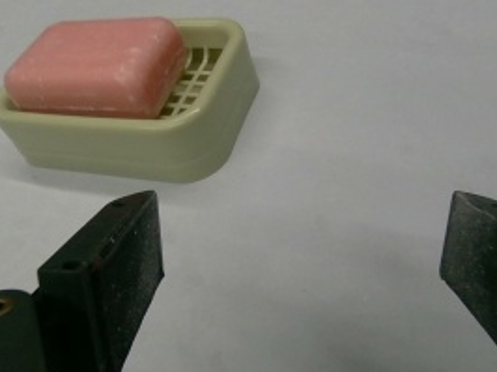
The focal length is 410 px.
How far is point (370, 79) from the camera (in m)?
0.211
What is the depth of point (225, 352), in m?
0.141
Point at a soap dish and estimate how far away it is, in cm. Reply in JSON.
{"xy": [174, 148], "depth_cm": 17.4}
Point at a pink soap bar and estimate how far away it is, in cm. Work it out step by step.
Pixel: (99, 68)
Endpoints: (10, 68), (182, 68)
Apparent size = 182 - 10 = 172 px
Physical size: about 8.1 cm
Depth = focal length * physical size / apparent size = 410 * 8.1 / 172 = 19.3 cm
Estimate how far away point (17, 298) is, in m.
0.065
